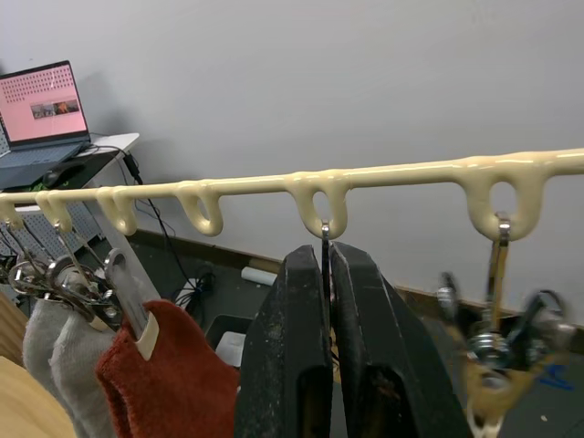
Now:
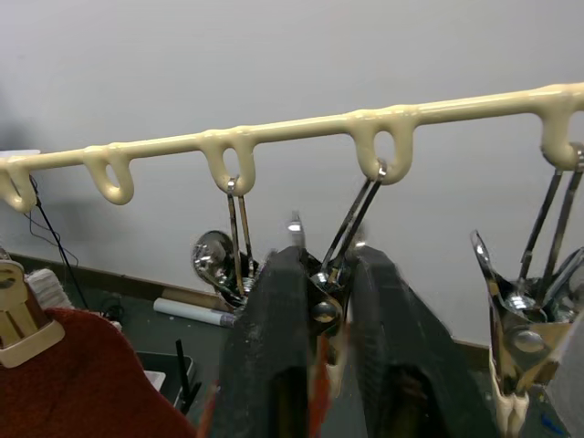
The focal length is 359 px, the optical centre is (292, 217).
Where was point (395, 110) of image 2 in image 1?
moved
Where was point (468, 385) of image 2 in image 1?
on the gripper
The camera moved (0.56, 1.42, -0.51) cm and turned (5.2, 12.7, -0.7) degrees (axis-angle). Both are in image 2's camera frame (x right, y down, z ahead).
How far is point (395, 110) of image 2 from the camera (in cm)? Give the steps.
Match in image 1: it moved, so can't triangulate
Depth ≈ 9.9 cm
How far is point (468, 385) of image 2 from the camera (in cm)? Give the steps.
Match in image 1: it moves with the camera, so can't triangulate
Depth ≈ 6.4 cm
